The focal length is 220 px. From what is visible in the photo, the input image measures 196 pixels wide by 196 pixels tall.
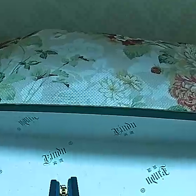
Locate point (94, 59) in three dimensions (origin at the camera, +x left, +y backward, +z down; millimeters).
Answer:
(3, -252, -45)

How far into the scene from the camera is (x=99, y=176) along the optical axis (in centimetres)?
14.6

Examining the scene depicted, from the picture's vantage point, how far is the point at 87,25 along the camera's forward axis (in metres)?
0.356

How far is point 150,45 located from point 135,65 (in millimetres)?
63

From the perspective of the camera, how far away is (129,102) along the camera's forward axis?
0.217m

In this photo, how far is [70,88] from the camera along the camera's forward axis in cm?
21.6

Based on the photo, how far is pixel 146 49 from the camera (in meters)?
0.288

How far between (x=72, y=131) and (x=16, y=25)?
266 millimetres

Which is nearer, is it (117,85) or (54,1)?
(117,85)

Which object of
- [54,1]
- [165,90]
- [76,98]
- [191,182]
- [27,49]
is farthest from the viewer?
[54,1]

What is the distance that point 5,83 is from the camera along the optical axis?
228 millimetres

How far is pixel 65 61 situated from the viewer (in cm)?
25.0

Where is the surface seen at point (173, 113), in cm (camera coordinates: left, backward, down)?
(-5.3, -14.6, 0.9)

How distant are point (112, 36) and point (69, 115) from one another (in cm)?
19.7

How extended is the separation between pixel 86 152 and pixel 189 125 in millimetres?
80

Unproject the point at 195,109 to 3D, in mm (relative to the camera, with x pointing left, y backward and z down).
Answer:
(-106, -219, 8)

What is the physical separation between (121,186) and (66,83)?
4.74 inches

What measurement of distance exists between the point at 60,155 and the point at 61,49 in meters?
0.155

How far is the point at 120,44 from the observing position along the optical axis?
290mm

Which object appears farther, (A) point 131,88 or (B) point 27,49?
(B) point 27,49

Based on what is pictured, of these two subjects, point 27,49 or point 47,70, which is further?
point 27,49

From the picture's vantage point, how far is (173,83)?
24.6 centimetres

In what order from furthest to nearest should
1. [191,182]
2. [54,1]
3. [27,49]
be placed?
[54,1] → [27,49] → [191,182]
